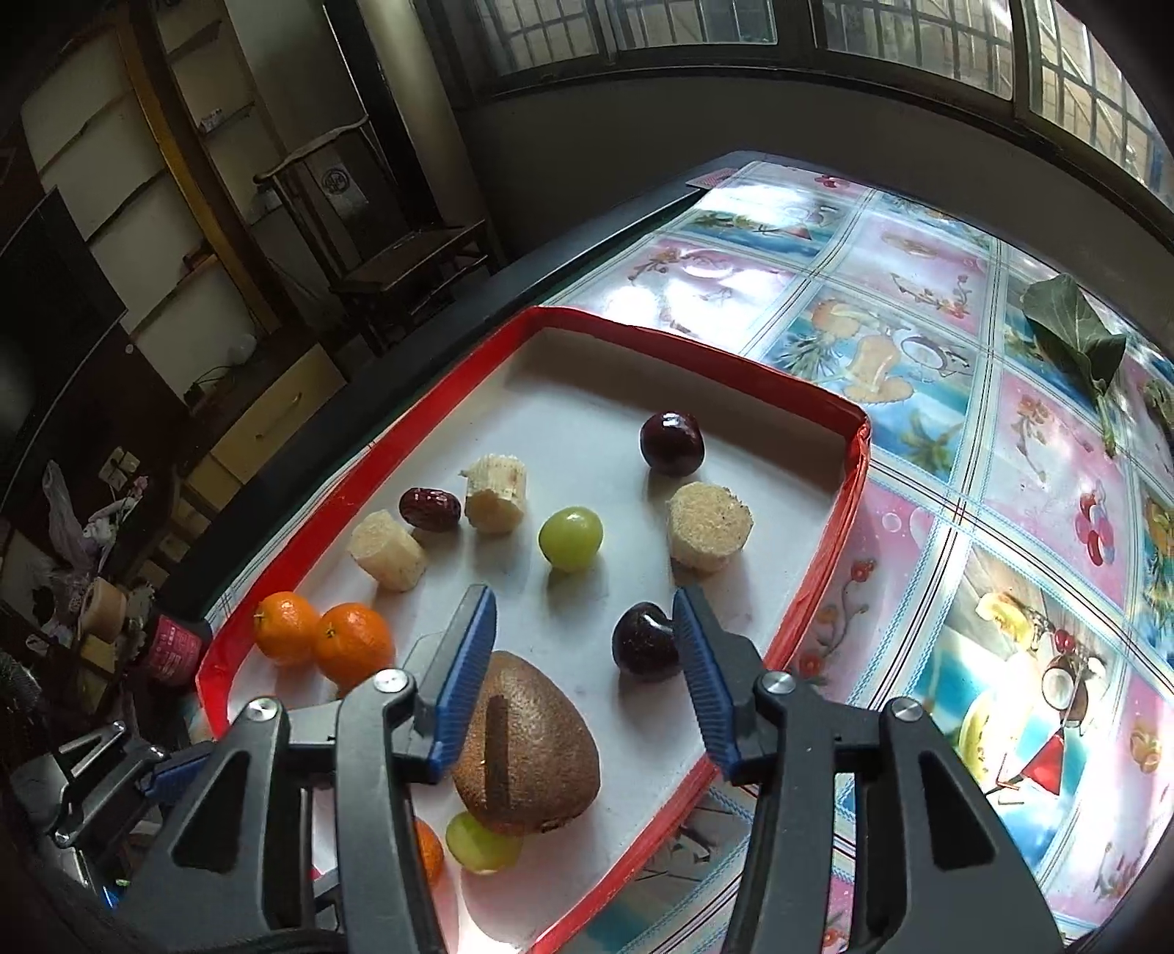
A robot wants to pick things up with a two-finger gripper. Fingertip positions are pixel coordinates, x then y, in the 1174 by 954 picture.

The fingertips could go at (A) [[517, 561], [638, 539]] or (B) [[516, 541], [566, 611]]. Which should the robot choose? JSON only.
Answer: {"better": "A", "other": "slips"}

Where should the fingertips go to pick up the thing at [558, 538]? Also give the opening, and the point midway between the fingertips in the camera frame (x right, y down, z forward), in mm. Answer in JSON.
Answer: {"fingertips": [[525, 609], [623, 492]], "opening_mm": 65, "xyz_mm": [-2, 26, 184]}

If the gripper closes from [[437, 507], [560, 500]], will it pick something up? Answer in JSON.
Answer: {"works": false, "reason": "blocked"}

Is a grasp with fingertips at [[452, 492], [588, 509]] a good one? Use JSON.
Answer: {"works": false, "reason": "blocked"}

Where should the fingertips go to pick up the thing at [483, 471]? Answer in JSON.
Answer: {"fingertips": [[485, 573], [511, 444]]}

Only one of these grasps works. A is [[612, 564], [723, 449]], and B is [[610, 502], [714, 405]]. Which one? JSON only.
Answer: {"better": "B", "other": "slips"}

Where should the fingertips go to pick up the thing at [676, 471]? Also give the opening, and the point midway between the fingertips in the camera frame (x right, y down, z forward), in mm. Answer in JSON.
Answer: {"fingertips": [[618, 462], [728, 455]], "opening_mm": 50, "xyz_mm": [41, -11, 198]}

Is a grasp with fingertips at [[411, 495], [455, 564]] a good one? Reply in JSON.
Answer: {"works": false, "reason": "slips"}

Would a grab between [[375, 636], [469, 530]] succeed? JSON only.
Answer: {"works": false, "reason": "slips"}

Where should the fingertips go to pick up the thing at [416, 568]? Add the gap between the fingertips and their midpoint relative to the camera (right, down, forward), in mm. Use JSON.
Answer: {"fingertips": [[364, 598], [427, 520]], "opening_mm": 49, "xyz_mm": [-87, 35, 196]}

